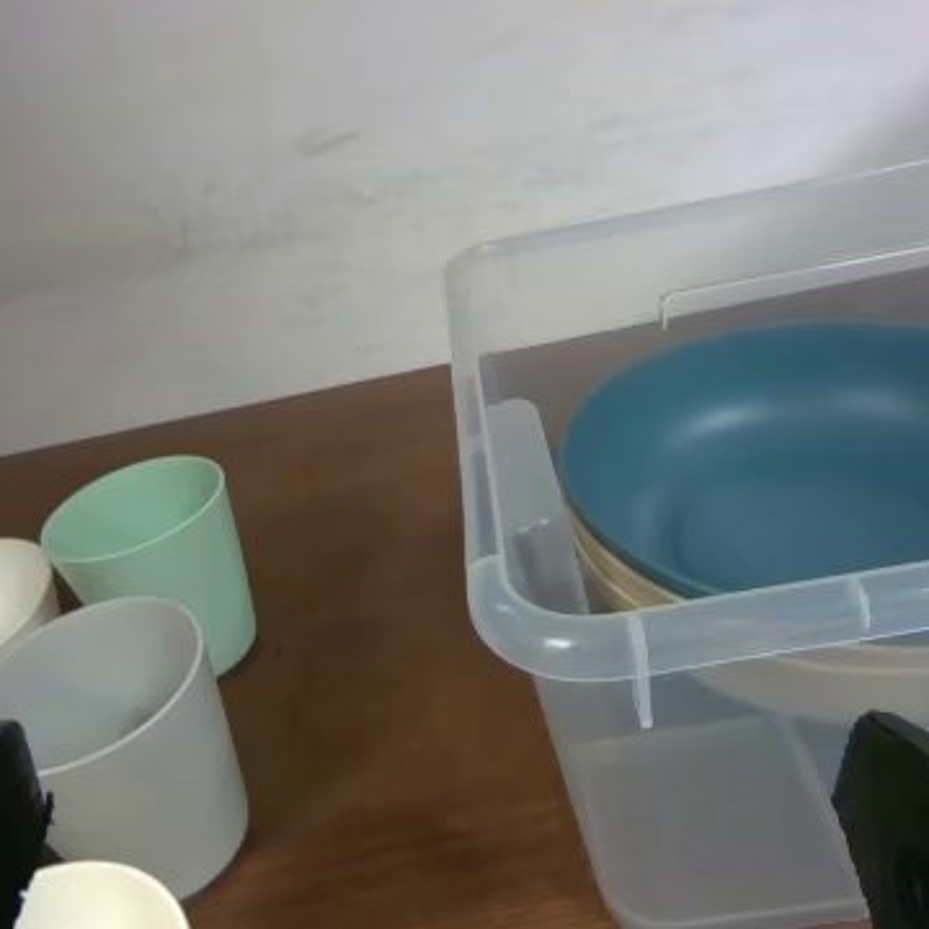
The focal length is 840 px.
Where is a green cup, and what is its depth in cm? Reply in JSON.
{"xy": [104, 530], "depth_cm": 37.0}
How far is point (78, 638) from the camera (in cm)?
28.5
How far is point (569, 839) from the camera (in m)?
0.27
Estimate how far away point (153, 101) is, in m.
0.53
